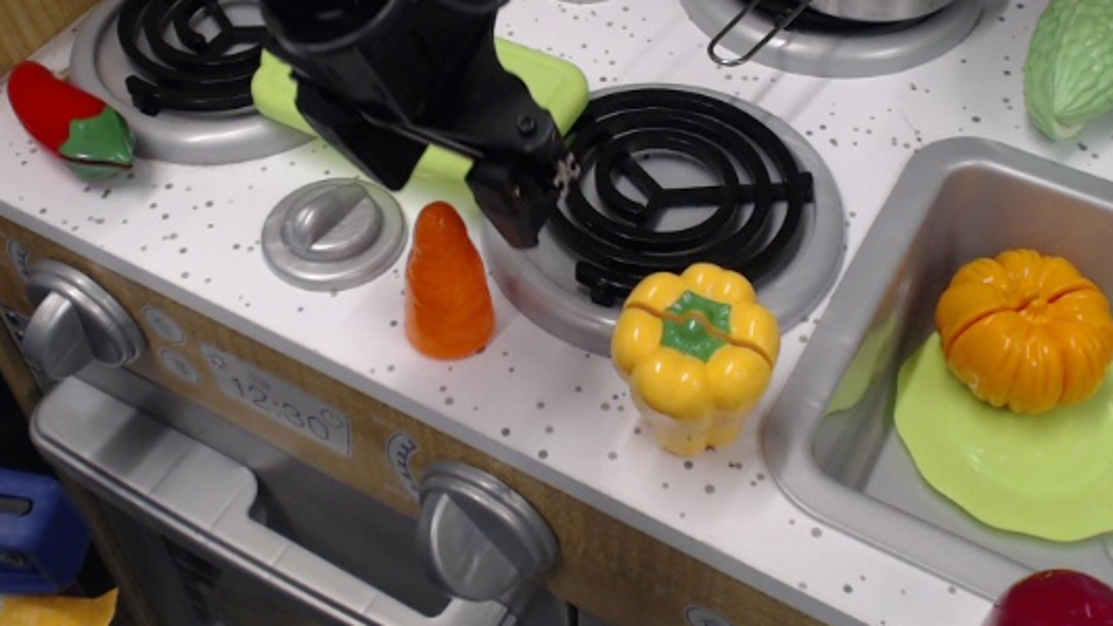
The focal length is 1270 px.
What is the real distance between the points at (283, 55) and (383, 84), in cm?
5.6
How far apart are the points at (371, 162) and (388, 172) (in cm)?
1.1
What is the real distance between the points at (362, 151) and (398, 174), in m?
0.02
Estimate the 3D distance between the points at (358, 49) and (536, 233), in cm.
9.1
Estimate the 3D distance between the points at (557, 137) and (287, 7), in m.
0.09
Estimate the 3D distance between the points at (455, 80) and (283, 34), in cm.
5.4
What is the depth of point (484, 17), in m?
0.36
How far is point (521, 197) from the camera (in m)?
0.36
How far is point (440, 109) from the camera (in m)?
0.35
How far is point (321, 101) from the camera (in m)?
0.38
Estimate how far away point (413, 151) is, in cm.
42.5
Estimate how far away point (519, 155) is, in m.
0.35
